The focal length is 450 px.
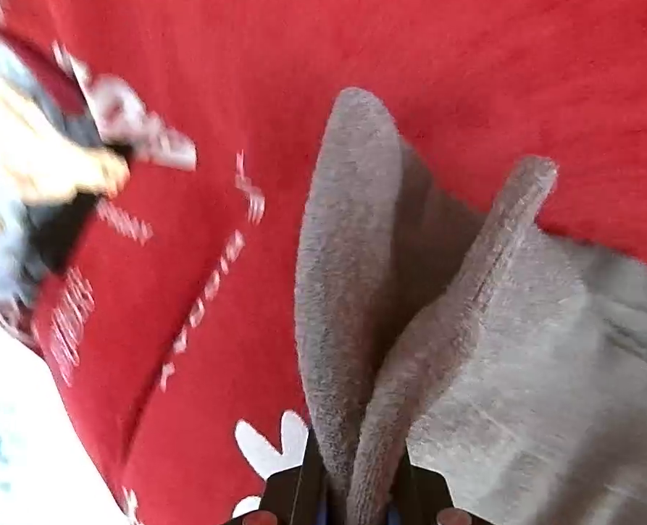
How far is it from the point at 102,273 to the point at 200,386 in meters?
0.35

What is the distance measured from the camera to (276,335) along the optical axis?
37.4 cm

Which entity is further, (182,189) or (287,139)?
(182,189)

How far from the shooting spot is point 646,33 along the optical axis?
99mm

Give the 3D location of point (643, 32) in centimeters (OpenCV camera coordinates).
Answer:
(9.7, -7.7, 10.0)

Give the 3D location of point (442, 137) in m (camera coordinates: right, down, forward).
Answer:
(0.059, -0.065, 0.216)

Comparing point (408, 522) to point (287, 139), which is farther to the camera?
point (287, 139)

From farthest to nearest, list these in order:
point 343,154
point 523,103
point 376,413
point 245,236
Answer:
1. point 245,236
2. point 523,103
3. point 343,154
4. point 376,413

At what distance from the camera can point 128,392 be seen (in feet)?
1.67

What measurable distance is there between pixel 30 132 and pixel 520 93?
82.0 centimetres

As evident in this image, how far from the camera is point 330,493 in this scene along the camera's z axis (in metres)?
0.09

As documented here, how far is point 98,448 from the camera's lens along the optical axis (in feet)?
1.73

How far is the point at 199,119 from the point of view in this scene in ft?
1.38

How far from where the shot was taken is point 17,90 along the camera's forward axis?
635mm

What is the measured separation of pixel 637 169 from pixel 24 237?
94.8 cm

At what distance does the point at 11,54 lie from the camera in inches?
21.64

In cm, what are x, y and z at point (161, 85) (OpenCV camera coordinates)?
(-16.4, -18.3, 40.9)

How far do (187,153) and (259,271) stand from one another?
292 mm

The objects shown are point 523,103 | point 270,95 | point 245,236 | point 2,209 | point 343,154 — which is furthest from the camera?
point 2,209

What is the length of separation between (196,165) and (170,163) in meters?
0.10

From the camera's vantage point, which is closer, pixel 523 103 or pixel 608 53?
pixel 608 53

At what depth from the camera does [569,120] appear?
14.9 centimetres

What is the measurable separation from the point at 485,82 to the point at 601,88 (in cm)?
5.1
